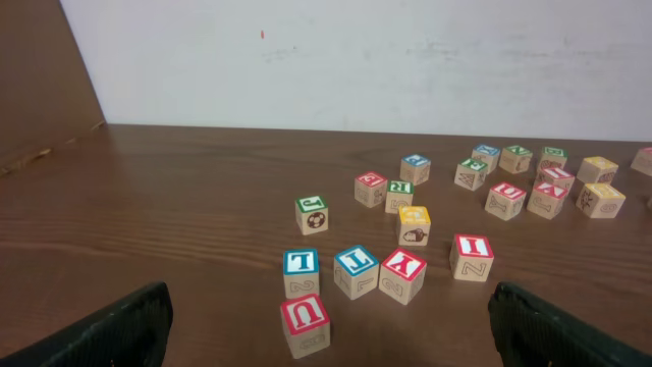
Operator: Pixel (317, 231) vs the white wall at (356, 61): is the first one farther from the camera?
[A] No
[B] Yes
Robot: [A]
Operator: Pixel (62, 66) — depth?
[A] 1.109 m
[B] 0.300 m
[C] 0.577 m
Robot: [C]
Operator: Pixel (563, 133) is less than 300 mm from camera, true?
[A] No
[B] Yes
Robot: [A]
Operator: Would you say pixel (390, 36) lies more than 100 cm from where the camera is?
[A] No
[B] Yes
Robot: [A]
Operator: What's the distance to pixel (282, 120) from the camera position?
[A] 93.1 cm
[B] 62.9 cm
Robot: [B]
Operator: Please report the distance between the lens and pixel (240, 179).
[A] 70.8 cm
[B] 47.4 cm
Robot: [B]
